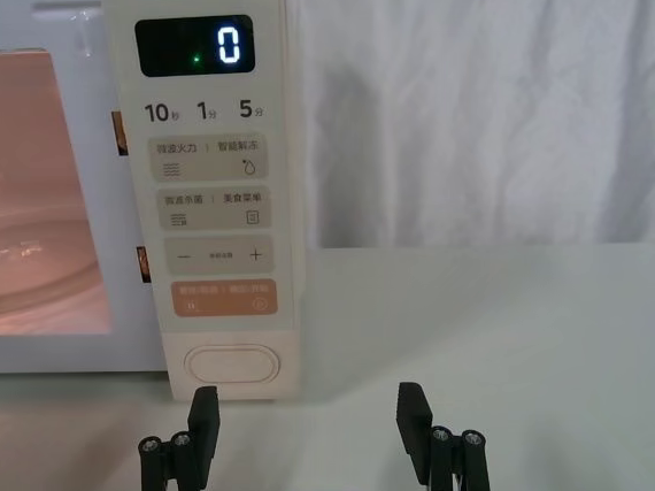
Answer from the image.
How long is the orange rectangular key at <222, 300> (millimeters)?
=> 58mm.
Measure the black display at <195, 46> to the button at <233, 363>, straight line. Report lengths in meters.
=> 0.176m.
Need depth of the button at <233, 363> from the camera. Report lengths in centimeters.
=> 27.3cm.
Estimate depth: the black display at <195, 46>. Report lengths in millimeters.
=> 201mm.
